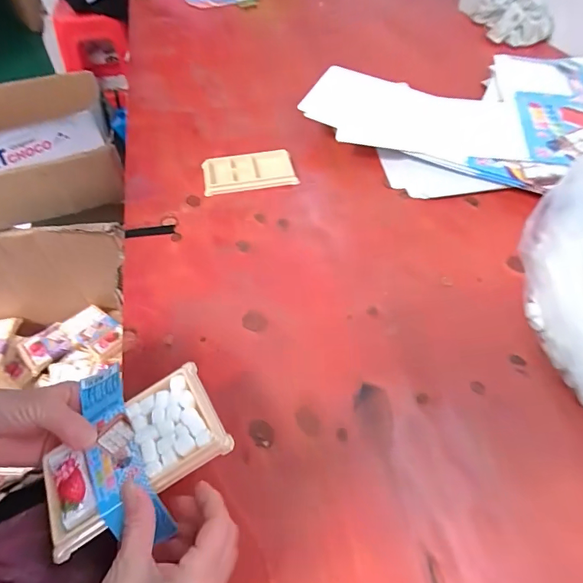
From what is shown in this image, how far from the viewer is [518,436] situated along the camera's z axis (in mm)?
374

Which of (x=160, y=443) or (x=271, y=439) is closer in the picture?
(x=160, y=443)

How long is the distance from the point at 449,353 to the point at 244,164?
15.78 inches

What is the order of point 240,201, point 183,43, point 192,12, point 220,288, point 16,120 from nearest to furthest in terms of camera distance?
point 220,288 → point 240,201 → point 183,43 → point 192,12 → point 16,120

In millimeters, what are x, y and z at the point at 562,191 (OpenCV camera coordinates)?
(324, -120, 495)

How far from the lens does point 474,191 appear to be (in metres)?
0.575

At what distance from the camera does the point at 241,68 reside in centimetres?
85.4

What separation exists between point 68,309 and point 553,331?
79.7cm

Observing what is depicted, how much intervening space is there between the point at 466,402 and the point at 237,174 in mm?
426

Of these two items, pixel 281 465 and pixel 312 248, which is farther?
pixel 312 248

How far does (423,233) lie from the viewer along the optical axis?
0.529m

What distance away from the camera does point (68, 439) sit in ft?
0.976

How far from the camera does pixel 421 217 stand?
54.9 centimetres

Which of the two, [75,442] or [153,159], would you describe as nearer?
[75,442]

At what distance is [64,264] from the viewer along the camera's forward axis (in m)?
0.703

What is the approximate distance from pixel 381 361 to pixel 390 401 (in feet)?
0.136

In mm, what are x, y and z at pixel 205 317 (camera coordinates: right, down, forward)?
(-98, 29, 452)

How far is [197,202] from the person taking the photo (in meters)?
0.576

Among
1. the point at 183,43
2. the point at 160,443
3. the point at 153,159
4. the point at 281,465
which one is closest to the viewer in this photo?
the point at 160,443

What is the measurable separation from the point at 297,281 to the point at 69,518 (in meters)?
0.305

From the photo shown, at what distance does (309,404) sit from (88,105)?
1.477 m

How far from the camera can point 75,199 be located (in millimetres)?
1364

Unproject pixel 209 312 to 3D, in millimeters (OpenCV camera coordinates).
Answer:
(-94, 23, 455)
